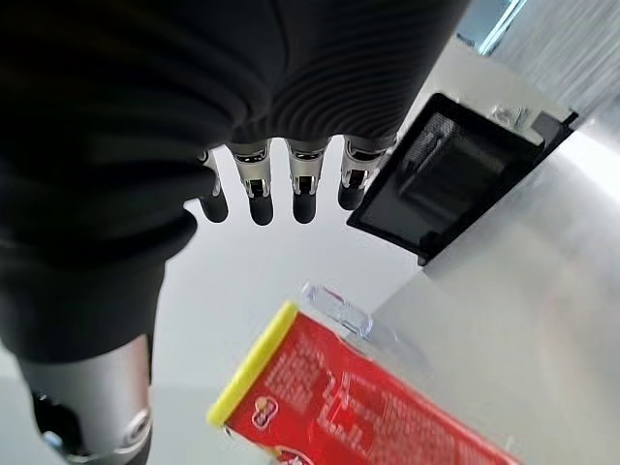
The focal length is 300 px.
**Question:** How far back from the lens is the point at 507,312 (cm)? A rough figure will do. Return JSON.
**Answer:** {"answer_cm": 37}

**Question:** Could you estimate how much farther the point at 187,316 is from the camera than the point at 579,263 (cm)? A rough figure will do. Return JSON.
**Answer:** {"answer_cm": 35}

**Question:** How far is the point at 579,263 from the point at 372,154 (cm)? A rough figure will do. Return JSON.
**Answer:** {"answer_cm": 34}

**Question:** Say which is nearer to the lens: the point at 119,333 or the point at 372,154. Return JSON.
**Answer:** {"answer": "point at 119,333"}

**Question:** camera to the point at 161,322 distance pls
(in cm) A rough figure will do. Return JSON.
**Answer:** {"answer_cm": 65}

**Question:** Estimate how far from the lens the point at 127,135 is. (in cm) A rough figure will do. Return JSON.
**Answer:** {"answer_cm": 4}

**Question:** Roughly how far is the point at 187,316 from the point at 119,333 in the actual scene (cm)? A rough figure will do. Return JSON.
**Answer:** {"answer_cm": 66}

